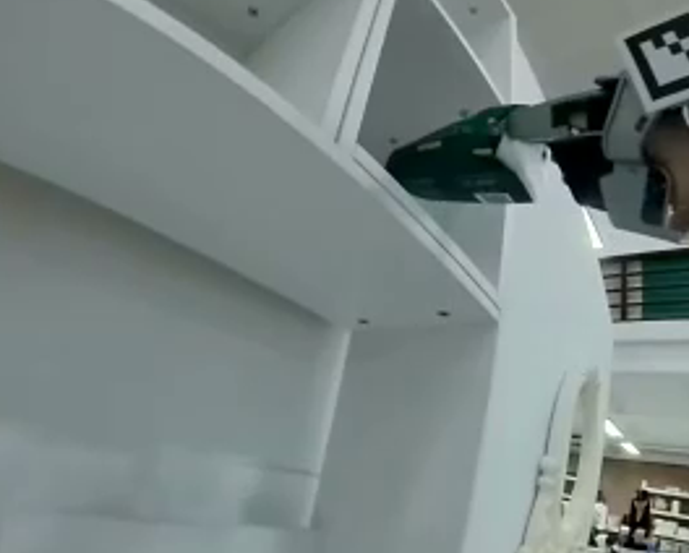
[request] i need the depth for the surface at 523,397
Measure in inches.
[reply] About 39.7 in.
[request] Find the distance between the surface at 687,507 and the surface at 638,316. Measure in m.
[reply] About 2.883 m.
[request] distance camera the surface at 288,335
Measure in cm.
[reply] About 55.4 cm.
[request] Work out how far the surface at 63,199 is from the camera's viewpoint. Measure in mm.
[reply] About 382 mm.
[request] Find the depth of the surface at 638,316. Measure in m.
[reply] About 3.611 m.
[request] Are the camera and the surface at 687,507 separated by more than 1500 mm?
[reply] Yes.
